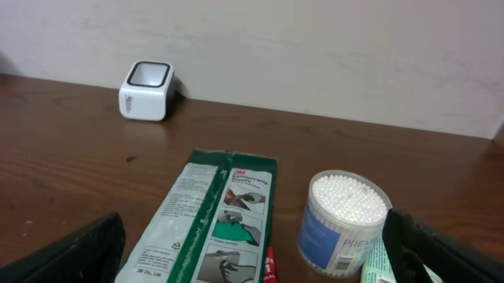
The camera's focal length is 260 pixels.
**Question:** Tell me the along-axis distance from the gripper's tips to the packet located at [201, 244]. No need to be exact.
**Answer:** 5 inches

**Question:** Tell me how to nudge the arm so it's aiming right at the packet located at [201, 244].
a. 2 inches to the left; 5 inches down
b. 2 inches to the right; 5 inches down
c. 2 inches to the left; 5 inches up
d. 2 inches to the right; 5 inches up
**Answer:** a. 2 inches to the left; 5 inches down

